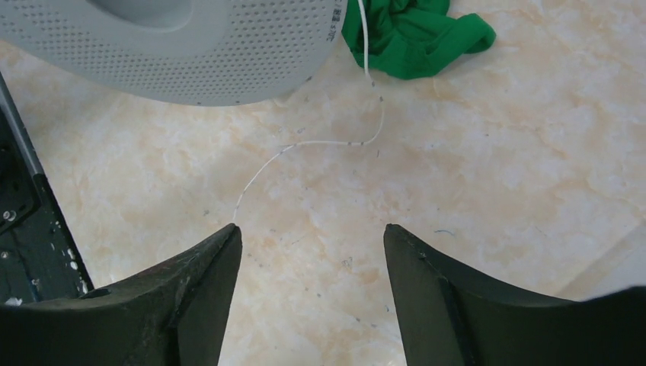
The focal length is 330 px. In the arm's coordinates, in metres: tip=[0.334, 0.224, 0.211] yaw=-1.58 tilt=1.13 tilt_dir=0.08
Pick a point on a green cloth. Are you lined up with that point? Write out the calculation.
Green cloth: at (418, 41)
Where the gripper would land if it went straight down: (353, 252)
Error right in the image ≈ 0.077 m
Error up in the image ≈ 0.221 m
Image right, in the arm's axes = (cos(yaw), sin(yaw)) = (cos(-1.58), sin(-1.58)) = (-0.009, -1.000)
Image up, in the arm's axes = (-sin(yaw), cos(yaw)) = (1.000, -0.009)
Move = error right × image right + error up × image up = 0.077 × (-0.009, -1.000) + 0.221 × (1.000, -0.009) = (0.220, -0.079) m
New position = tip + move = (0.334, 0.224) + (0.220, -0.079) = (0.554, 0.145) m
Distance to move = √(0.220² + (-0.079)²) = 0.234 m
Lined up (within 0.02 m)? 0.234 ≥ 0.02, so no
